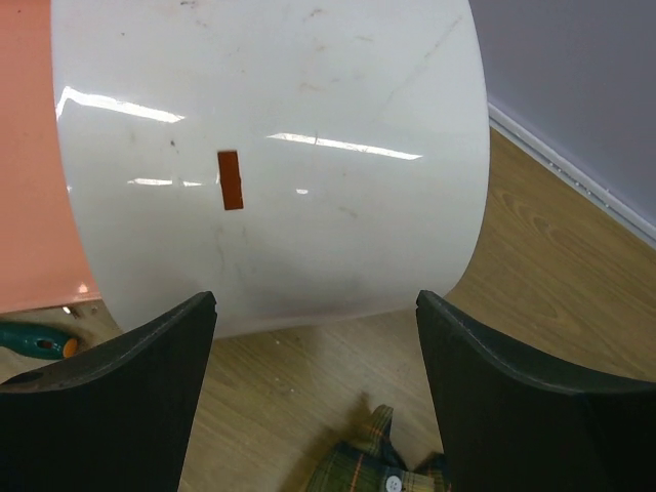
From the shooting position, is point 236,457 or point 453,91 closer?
point 453,91

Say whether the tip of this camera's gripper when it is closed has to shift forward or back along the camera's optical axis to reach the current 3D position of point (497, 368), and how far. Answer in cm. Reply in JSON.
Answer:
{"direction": "back", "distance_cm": 7.0}

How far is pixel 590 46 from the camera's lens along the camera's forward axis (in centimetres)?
34.5

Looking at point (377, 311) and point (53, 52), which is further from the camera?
point (377, 311)

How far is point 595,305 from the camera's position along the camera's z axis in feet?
1.38

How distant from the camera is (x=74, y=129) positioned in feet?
0.46

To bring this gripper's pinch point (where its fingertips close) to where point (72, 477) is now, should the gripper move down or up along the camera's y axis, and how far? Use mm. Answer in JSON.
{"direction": "down", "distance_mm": 20}

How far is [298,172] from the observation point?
0.518 feet

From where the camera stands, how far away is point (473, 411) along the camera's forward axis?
0.301 feet

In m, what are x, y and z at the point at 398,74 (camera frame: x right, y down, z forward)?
(0.027, -0.070, 0.161)

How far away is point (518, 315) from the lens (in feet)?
1.34

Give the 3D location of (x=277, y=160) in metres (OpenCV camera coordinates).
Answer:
(-0.021, -0.034, 0.155)

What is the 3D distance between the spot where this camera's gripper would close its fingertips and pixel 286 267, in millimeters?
30

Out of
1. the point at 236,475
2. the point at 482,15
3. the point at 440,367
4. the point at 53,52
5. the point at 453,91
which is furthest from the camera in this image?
the point at 482,15

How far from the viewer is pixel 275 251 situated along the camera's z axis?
16.8 centimetres

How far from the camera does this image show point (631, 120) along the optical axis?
0.37 m

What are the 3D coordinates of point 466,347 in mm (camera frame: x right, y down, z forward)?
(32, 24, 95)

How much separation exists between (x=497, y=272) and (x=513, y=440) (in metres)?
0.37

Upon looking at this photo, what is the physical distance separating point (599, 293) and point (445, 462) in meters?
0.24

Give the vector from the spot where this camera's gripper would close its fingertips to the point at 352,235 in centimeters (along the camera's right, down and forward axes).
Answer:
(1.5, -2.5, 2.4)

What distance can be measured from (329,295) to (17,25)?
0.760 ft

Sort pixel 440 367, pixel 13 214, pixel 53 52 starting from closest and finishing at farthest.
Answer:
pixel 440 367 → pixel 53 52 → pixel 13 214

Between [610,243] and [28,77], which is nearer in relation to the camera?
[28,77]

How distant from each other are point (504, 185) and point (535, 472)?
1.351 ft

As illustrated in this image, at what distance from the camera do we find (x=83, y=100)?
0.14 metres

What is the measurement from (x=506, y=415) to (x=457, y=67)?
140 millimetres

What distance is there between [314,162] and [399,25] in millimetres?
67
